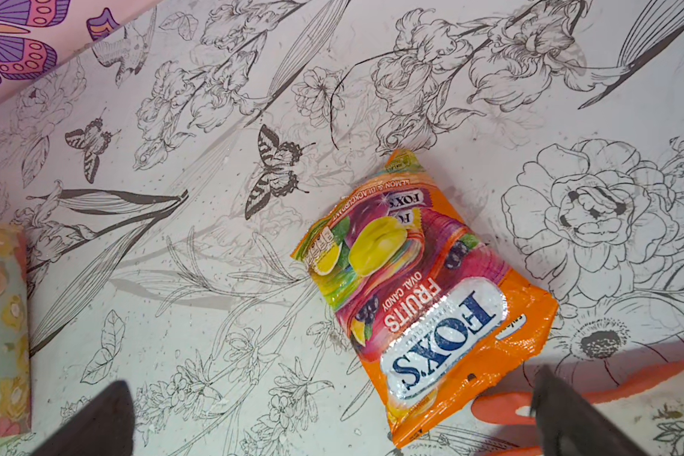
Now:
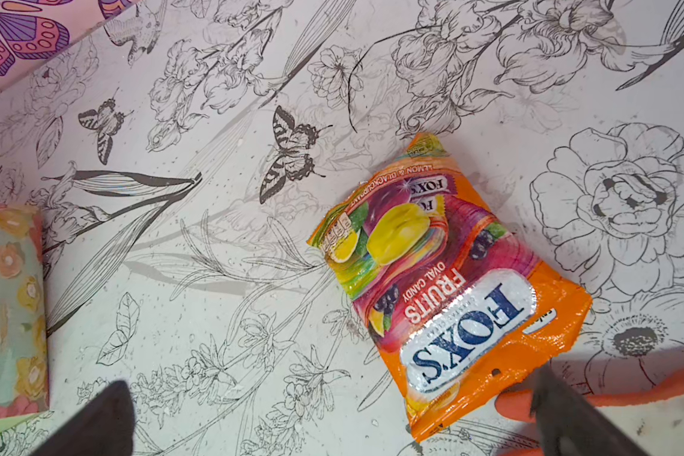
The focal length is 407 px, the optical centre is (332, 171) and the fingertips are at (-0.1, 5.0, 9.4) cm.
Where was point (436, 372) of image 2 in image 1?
[415, 378]
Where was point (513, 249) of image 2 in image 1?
[485, 258]
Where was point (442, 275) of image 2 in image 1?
[419, 284]
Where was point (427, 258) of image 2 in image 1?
[405, 268]
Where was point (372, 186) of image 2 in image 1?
[353, 201]
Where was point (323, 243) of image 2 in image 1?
[306, 257]
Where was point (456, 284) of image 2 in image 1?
[432, 293]
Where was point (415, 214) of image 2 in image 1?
[394, 227]
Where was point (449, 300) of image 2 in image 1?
[426, 308]
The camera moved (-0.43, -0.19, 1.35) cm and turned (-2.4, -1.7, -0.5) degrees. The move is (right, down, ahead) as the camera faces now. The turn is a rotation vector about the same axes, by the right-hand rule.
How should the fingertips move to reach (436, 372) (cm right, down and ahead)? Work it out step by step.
Match in image 1: (415, 378)
Lens distortion: small
Corrected for the turn = (415, 378) rotated by (2.4, 1.7, 0.5) degrees = (424, 359)
Disparity in y = 359 − 372 = -13 px
Pixels from centre = 359 − 171 = 188 px
Depth = (focal length × move down − pixels from centre × move ahead) / disparity = (407 × (-0.19) − 188 × 1.35) / (-13) = (-77.33 − 253.8) / (-13) = -331.13 / (-13) = 25.5 cm
Right of the camera ≈ 6.6 cm
Down from the camera ≈ 11.8 cm
Offset = (right, down, depth) − fingertips = (6.6, 11.8, 25.5) − (-0.1, 5.0, 9.4) = (6.7, 6.8, 16.1) cm
Between the fingers? no
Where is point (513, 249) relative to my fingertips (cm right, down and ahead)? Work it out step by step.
Match in image 1: (485, 258)
Lens distortion: small
Corrected for the turn = (485, 258) rotated by (2.4, 1.7, 0.5) degrees = (497, 243)
Disparity in x = 497 − 513 = -16 px
Pixels from centre = 497 − 332 = 165 px
Depth = (focal length × move right − pixels from centre × move ahead) / disparity = (407 × (-0.43) − 165 × 1.35) / (-16) = (-175.01 − 222.75) / (-16) = -397.76 / (-16) = 24.9 cm
Right of the camera ≈ 11.1 cm
Down from the camera ≈ 4.5 cm
Offset = (right, down, depth) − fingertips = (11.1, 4.5, 24.9) − (-0.1, 5.0, 9.4) = (11.2, -0.5, 15.5) cm
Between the fingers? no
